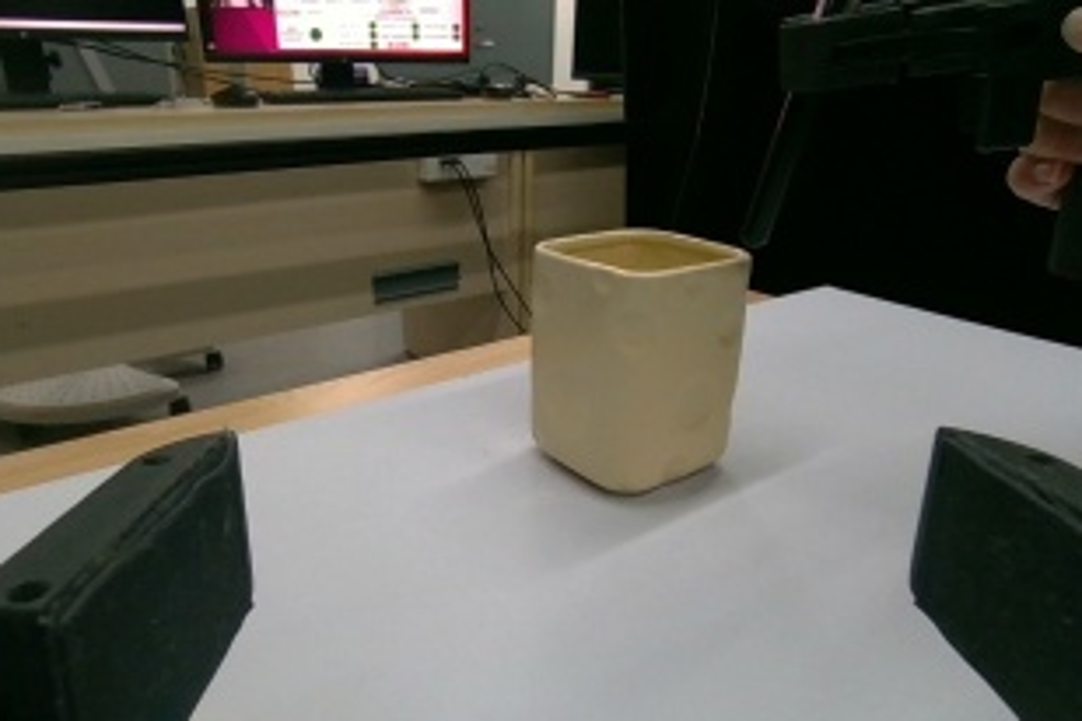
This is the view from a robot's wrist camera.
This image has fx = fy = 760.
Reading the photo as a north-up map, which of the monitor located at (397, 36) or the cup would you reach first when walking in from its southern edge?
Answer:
The cup
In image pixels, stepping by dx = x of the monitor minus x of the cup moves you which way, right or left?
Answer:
Left
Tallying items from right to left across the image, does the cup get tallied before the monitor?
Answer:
Yes
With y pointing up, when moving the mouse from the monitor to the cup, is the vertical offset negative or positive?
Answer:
Negative
